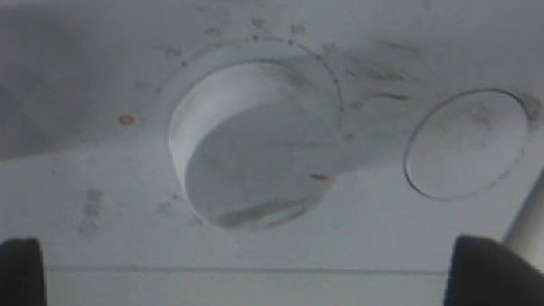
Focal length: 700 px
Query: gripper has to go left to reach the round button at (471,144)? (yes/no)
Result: no
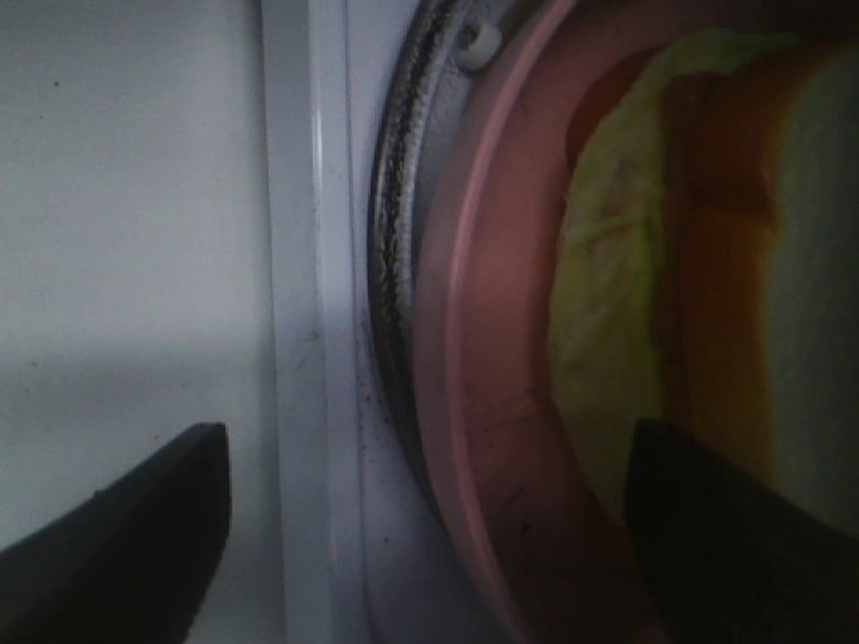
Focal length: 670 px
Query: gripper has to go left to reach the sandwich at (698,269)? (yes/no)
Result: no
